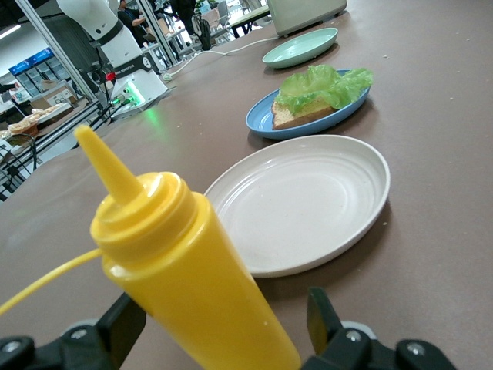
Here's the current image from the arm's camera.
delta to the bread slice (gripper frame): 10 cm to the right, 13 cm up, 28 cm forward
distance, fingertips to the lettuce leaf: 37 cm
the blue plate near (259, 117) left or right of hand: right
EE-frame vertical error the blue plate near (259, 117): 13 cm up
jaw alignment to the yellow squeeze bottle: 2 cm to the left, 4 cm up
